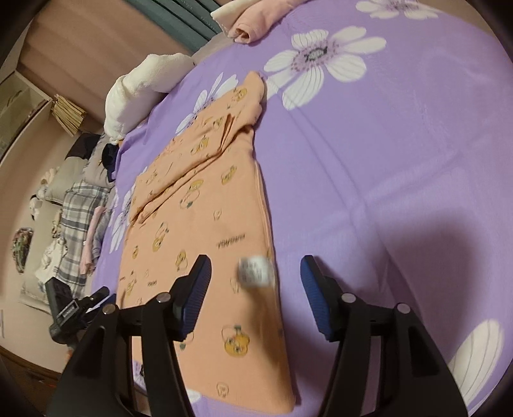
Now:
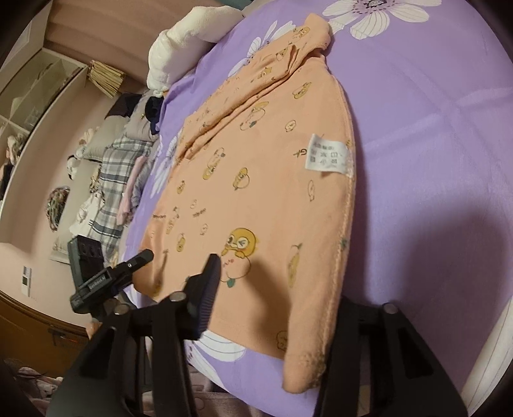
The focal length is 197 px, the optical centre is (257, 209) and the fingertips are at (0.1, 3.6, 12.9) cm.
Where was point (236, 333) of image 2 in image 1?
[191, 382]
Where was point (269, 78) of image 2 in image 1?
[204, 154]
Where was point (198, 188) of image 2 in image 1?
[149, 258]
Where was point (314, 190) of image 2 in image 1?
[237, 286]
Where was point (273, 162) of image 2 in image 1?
[203, 250]
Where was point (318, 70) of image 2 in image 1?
[243, 154]
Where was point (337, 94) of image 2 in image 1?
[257, 191]
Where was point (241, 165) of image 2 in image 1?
[181, 246]
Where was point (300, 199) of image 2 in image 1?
[226, 290]
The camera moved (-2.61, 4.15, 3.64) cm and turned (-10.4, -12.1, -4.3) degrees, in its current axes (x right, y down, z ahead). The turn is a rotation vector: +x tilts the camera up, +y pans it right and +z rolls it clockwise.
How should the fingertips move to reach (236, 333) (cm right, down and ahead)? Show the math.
Match in image 1: (191, 382)
Lens distortion: too large to triangulate
Depth by eye ≈ 12.0 cm
Right of the camera ≈ -1.5 cm
Down from the camera ≈ 8.9 cm
From the fingertips = (right, down, depth) - fingertips = (-1.5, 8.9, 12.0) - (0.1, 3.6, 12.9) = (-1.6, 5.3, -0.9) cm
Between the fingers? no
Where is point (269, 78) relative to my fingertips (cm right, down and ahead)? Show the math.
Match in image 1: (204, 154)
Lens distortion: too large to triangulate
Depth by eye ≈ 21.2 cm
Right of the camera ≈ 1.6 cm
Down from the camera ≈ -16.9 cm
From the fingertips = (right, down, depth) - fingertips = (1.6, -16.9, 21.2) - (0.1, 3.6, 12.9) = (1.5, -20.5, 8.3) cm
Between the fingers? no
